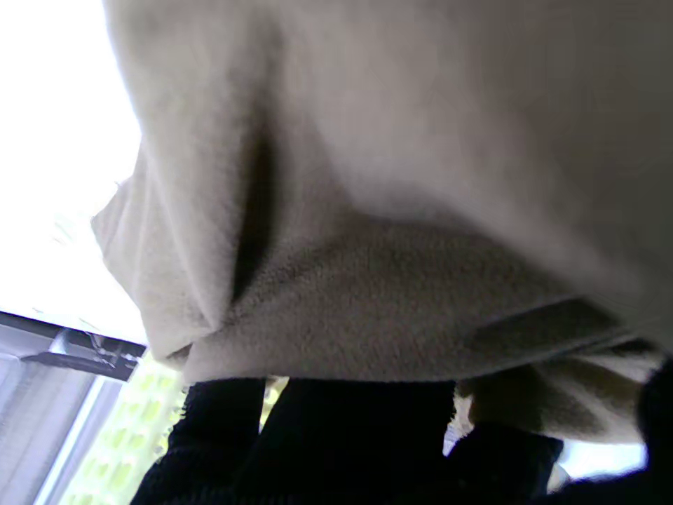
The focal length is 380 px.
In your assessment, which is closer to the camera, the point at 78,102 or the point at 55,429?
the point at 78,102

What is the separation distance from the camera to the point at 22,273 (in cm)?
35.9

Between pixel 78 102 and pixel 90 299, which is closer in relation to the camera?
pixel 78 102

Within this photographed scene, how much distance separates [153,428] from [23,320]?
1.196ft

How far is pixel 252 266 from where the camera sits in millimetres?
67

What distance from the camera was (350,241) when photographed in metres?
0.063

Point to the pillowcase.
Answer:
(411,211)

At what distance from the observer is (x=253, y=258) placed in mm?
67

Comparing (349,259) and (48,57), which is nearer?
(349,259)

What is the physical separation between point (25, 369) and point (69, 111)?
41.9 cm

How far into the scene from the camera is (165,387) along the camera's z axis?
0.245 metres

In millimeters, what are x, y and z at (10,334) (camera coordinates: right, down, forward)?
(-383, 96, 469)

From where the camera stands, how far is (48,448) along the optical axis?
432mm

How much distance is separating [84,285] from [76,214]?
0.133 metres

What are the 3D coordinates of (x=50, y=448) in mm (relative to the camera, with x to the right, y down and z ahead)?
(-314, 215, 433)

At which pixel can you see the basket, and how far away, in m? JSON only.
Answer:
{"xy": [124, 449], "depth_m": 0.228}

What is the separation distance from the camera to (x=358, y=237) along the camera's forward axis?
6.3 cm

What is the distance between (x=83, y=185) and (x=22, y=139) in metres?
0.034

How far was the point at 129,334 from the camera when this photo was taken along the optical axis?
47.0 centimetres
